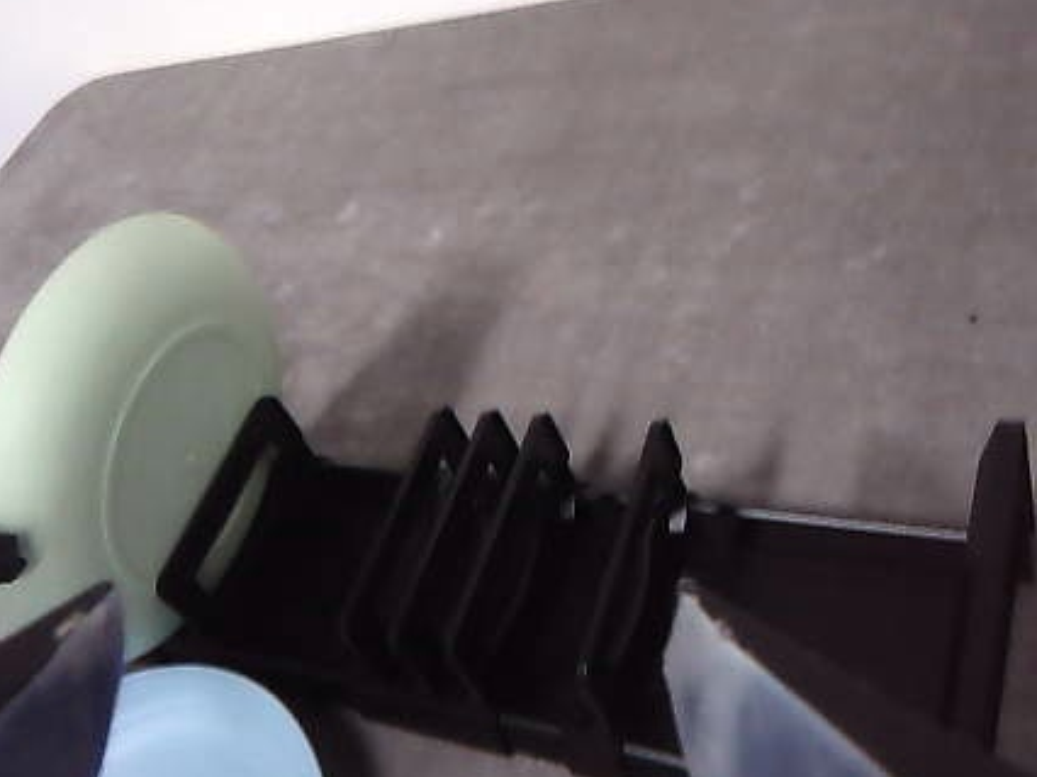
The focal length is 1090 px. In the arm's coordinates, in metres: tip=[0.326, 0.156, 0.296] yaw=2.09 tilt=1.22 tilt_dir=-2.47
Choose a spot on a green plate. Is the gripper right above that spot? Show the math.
Green plate: at (101, 417)
Where the gripper would land: below the picture
Offset right in the picture ≈ -0.173 m
Offset up in the picture ≈ 0.220 m
Picture right, in the arm's axes = (cos(yaw), sin(yaw)) = (cos(2.09), sin(2.09)) = (-0.496, 0.868)
Picture up, in the arm's axes = (-sin(yaw), cos(yaw)) = (-0.868, -0.496)
Move = offset right × picture right + offset up × picture up = -0.173 × (-0.496, 0.868) + 0.220 × (-0.868, -0.496) = (-0.105, -0.259) m
Target = tip + move = (0.326, 0.156) + (-0.105, -0.259) = (0.221, -0.103) m
Distance to move = √((-0.105)² + (-0.259)²) = 0.279 m
Lined up (within 0.02 m)? 0.279 ≥ 0.02, so no
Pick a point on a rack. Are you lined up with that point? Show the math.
Rack: at (575, 573)
Where the gripper would land: below the picture
Offset right in the picture ≈ -0.026 m
Offset up in the picture ≈ 0.202 m
Picture right, in the arm's axes = (cos(yaw), sin(yaw)) = (cos(2.09), sin(2.09)) = (-0.496, 0.868)
Picture up, in the arm's axes = (-sin(yaw), cos(yaw)) = (-0.868, -0.496)
Move = offset right × picture right + offset up × picture up = -0.026 × (-0.496, 0.868) + 0.202 × (-0.868, -0.496) = (-0.162, -0.123) m
Target = tip + move = (0.326, 0.156) + (-0.162, -0.123) = (0.164, 0.033) m
Distance to move = √((-0.162)² + (-0.123)²) = 0.203 m
Lined up (within 0.02 m)? 0.203 ≥ 0.02, so no
